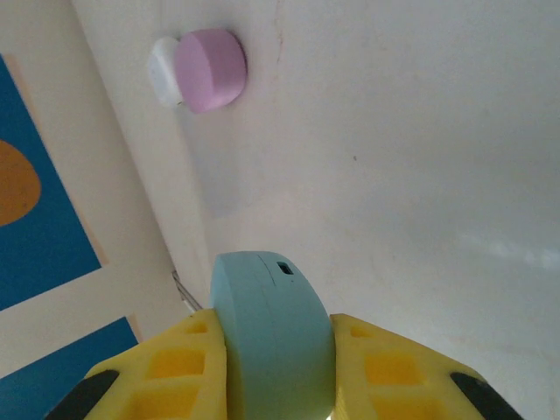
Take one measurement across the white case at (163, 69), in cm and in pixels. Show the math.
Physical span ~ 5.2 cm
Edge pixels: (161, 38), (167, 106)
Span in pixels = sqrt((167 - 161)**2 + (106 - 38)**2) = 68 px
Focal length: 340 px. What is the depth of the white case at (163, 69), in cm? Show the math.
Distance from the camera = focal length * physical span / span in pixels = 340 * 5.2 / 68 = 26.0 cm
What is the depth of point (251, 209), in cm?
26.3
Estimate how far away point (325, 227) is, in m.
0.187
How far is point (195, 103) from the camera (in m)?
0.209
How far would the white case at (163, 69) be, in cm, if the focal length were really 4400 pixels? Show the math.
Distance from the camera = focal length * physical span / span in pixels = 4400 * 5.2 / 68 = 336.5 cm
